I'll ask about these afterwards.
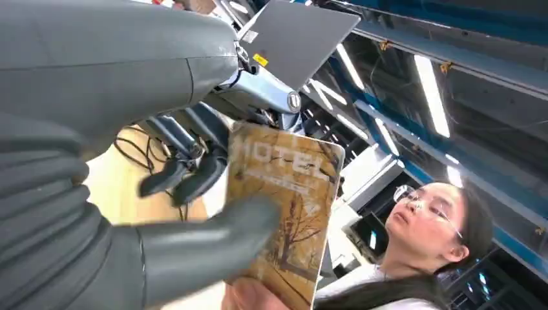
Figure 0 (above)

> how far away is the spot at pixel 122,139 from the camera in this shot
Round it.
25 inches
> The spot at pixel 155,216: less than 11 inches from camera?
no
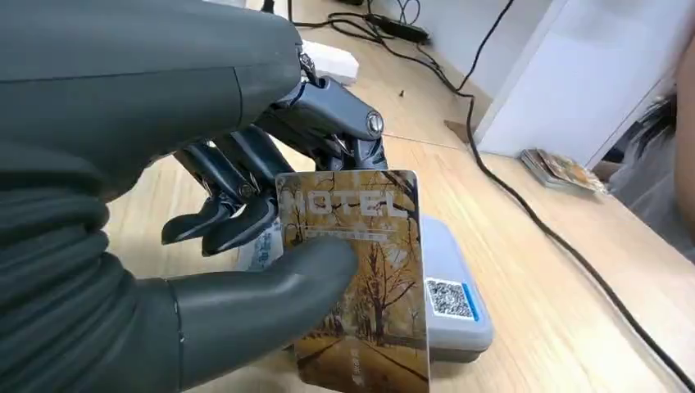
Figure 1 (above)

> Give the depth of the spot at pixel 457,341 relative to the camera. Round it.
6 inches
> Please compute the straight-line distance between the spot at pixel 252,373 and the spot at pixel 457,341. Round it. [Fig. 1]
3 inches
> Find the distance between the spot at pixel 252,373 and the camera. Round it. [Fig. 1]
5 inches
